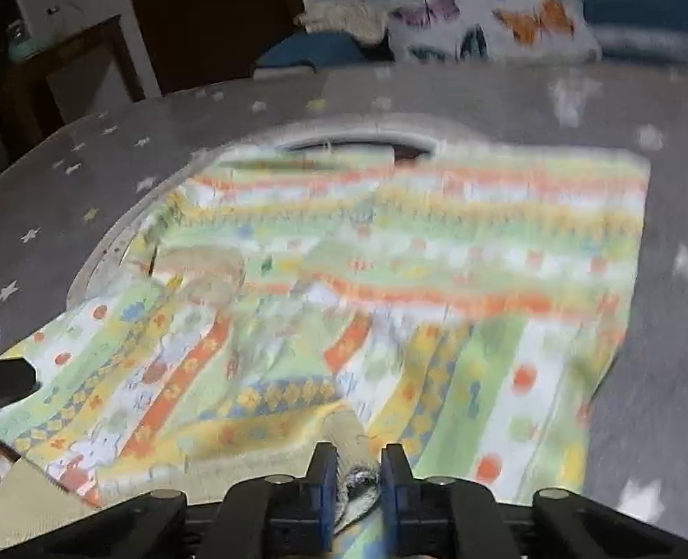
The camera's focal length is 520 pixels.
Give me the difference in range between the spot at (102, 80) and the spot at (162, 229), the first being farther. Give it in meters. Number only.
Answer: 2.105
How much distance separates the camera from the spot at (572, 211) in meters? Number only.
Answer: 0.277
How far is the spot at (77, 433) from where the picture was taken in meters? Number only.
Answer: 0.200
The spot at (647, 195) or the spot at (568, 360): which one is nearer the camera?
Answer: spot at (568, 360)
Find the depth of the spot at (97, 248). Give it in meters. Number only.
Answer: 0.379
